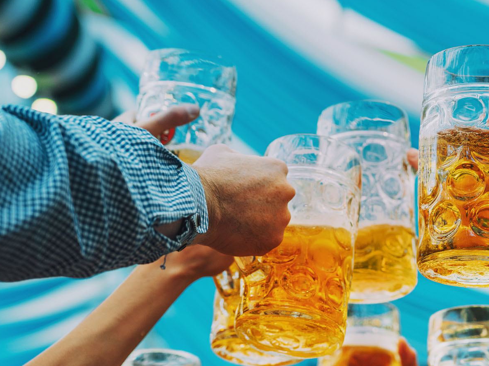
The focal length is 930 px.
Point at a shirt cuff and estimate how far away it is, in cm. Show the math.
Location: (196, 218)
Opposite edges: (186, 246), (196, 172)
Size in the image = √((196 − 186)² + (246 − 172)²) = 75 px
Real size ≈ 6.2 cm
Depth = focal length × real size / size in the image = 930 × 6.2 / 75 = 76.9 cm
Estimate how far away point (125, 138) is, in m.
0.737
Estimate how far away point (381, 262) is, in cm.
90.1
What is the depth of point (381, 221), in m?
0.914
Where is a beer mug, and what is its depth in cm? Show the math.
Location: (480, 169)
Opposite edges: (477, 45), (482, 285)
Size in the image = √((482 − 477)² + (285 − 45)²) = 240 px
Real size ≈ 20.0 cm
Depth = focal length × real size / size in the image = 930 × 20.0 / 240 = 77.5 cm
